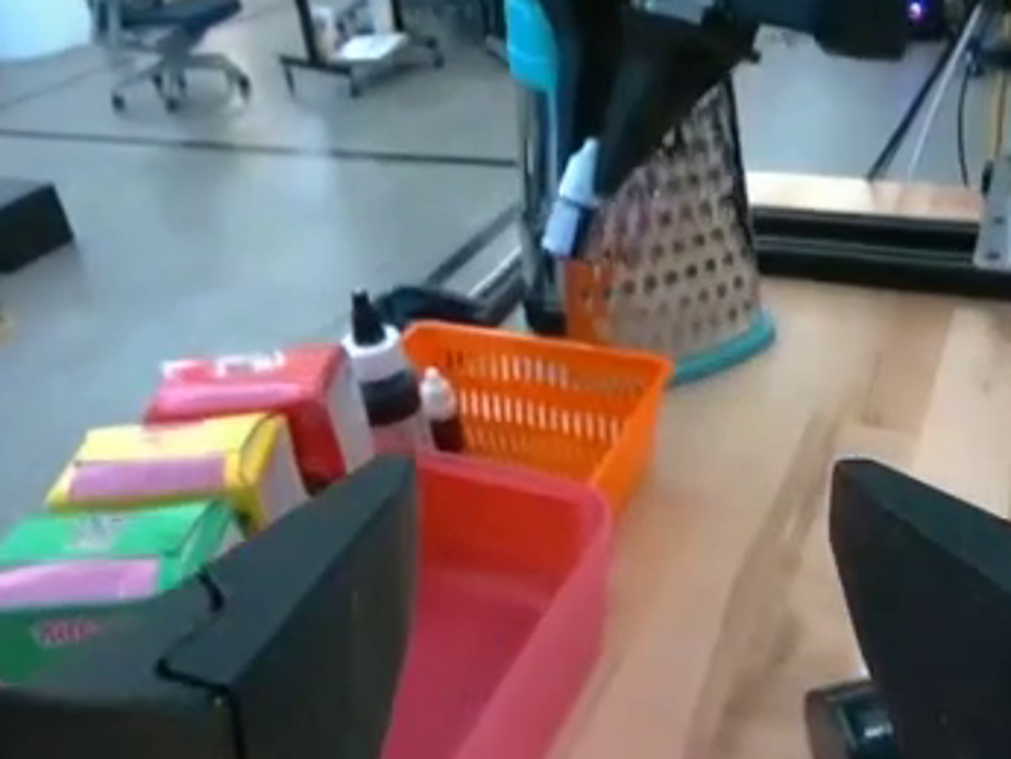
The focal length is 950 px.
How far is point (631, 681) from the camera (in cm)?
37.3
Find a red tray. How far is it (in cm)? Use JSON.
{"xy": [517, 523], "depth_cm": 39.9}
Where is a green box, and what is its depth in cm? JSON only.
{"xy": [80, 567], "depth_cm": 27.8}
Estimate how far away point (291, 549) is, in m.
0.079
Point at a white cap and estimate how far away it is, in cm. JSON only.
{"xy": [438, 394], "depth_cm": 48.5}
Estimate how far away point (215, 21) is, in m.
4.049
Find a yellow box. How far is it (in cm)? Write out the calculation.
Pixel: (218, 461)
Opposite edges: (63, 471), (297, 471)
Size in the image = 297 − 63 = 234 px
Physical size ≈ 7.7 cm
Depth = focal length × physical size ÷ size in the image = 950 × 7.7 ÷ 234 = 31.3 cm
